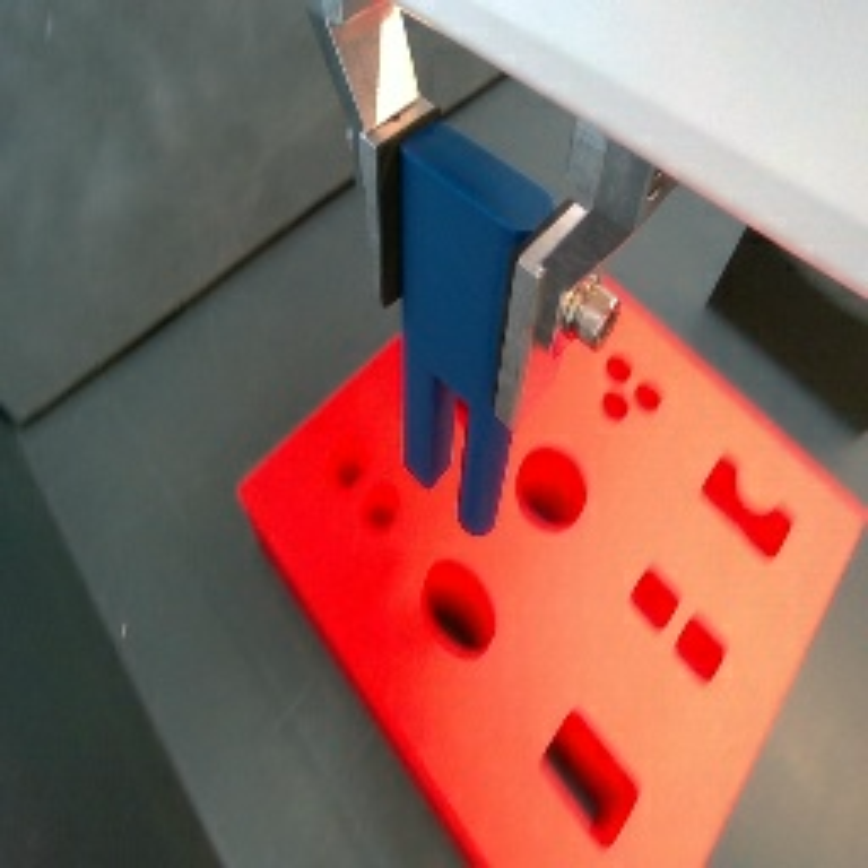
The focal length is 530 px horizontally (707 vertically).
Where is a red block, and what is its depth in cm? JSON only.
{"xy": [598, 676], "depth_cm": 23.5}
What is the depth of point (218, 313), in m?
0.38
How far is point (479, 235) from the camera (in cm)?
12.1
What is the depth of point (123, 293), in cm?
35.0
